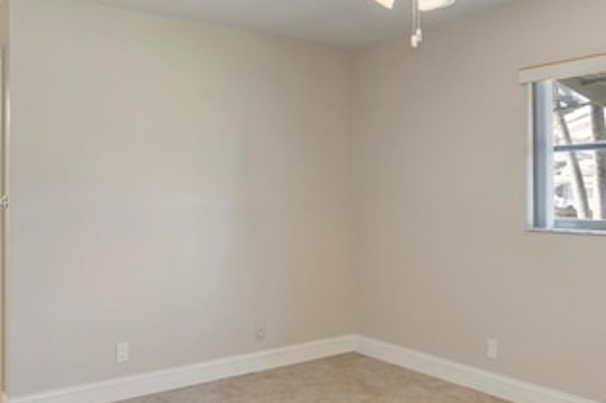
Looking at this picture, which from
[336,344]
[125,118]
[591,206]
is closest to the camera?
[591,206]

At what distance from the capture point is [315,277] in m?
5.02

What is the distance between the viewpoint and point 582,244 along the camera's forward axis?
3428mm

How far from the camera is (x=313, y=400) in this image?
3.99 m

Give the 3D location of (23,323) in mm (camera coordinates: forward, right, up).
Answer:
(3857, -1604, -712)

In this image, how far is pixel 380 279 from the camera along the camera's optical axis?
4954mm

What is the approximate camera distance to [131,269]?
4226 millimetres

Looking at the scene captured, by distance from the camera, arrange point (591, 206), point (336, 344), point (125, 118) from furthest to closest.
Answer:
point (336, 344) → point (125, 118) → point (591, 206)

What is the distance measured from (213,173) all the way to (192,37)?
0.95 m

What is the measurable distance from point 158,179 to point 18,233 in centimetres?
90

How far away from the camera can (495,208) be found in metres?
3.94

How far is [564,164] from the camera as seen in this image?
3654 mm

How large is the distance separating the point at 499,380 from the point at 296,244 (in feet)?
6.11

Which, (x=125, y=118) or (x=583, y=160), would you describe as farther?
(x=125, y=118)

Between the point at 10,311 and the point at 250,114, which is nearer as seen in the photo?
the point at 10,311

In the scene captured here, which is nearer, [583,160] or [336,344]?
[583,160]

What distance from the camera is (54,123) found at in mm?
3959

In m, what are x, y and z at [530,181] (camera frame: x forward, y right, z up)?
(3.74, 1.42, 0.12)

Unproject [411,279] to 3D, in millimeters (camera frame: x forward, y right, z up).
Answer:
(4644, 827, -588)

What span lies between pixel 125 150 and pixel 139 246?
0.63 metres

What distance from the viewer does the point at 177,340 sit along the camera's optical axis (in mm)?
4390

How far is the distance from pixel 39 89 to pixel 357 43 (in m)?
2.32

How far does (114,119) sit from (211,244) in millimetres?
1070
